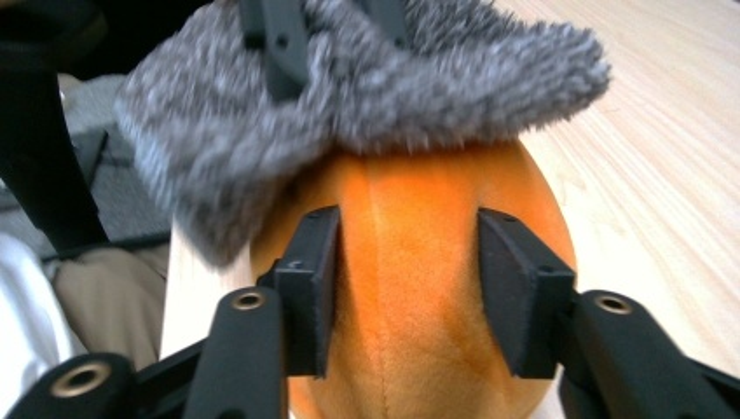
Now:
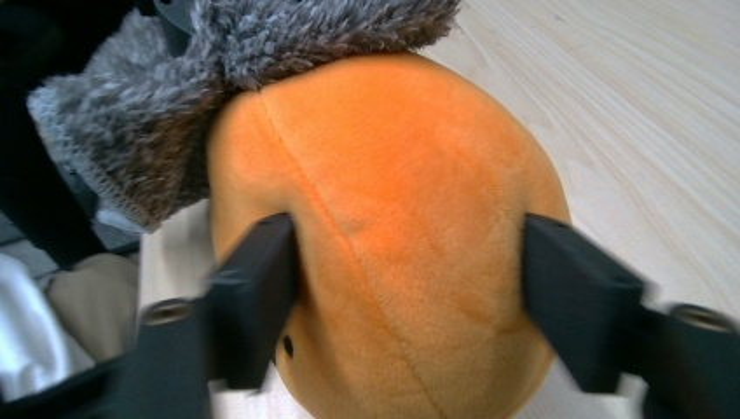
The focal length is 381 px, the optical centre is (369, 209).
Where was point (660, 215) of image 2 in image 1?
[688, 293]
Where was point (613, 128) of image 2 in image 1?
[644, 198]
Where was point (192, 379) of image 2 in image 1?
on the gripper
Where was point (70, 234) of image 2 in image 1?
[75, 220]
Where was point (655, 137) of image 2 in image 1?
[684, 212]
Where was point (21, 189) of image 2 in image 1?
[35, 169]
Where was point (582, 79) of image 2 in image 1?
[615, 143]
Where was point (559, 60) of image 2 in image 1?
[594, 121]
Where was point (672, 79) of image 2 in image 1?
[702, 156]
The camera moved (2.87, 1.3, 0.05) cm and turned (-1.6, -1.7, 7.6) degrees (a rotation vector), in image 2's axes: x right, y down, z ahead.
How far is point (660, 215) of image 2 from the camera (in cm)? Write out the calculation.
Same point in image 1: (688, 293)
Lens distortion: small
With the camera's turn undone = (688, 293) rotated by (1.6, 1.7, -7.6) degrees = (714, 239)
Disparity in x = 714 - 660 = 54 px
Pixels from centre = 714 - 369 = 345 px
Depth = (focal length * move right - pixels from centre * move ahead) / disparity = (381 * 2.87 - 345 * 0.05) / 54 = (1093.47 - 17.25) / 54 = 1076.22 / 54 = 19.9 cm
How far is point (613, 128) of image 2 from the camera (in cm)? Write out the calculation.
Same point in image 1: (644, 198)
Lens distortion: small
With the camera's turn undone = (644, 198) rotated by (1.6, 1.7, -7.6) degrees = (658, 149)
Disparity in x = 658 - 613 = 45 px
Pixels from centre = 658 - 369 = 289 px
Depth = (focal length * move right - pixels from centre * move ahead) / disparity = (381 * 2.87 - 289 * 0.05) / 45 = (1093.47 - 14.45) / 45 = 1079.02 / 45 = 24.0 cm
